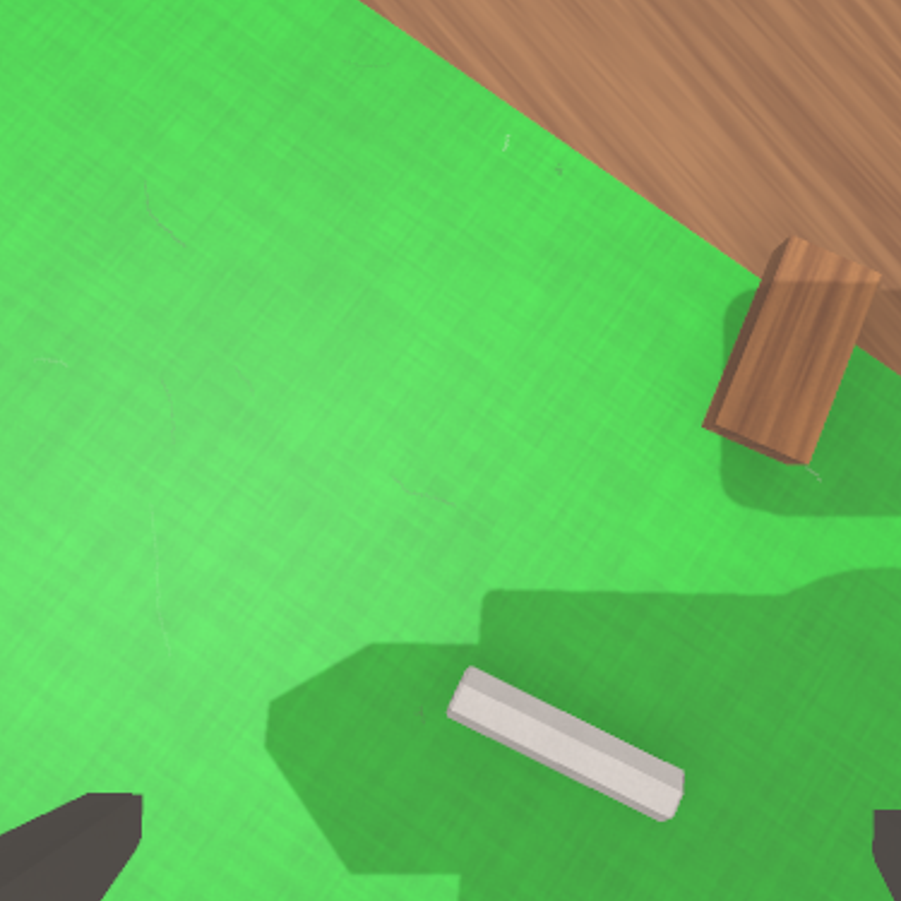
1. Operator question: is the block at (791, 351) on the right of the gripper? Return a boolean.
True
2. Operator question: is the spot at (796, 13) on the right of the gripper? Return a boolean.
True
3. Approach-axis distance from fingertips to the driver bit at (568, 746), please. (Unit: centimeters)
Depth-wise, along the approach, the driver bit at (568, 746) lies in front of the fingers by 3 cm.
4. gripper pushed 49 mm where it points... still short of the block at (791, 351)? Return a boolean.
False
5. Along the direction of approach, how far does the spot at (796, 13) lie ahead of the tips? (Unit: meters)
For the fingertips to be even with the spot at (796, 13), the arm must advance 0.06 m.
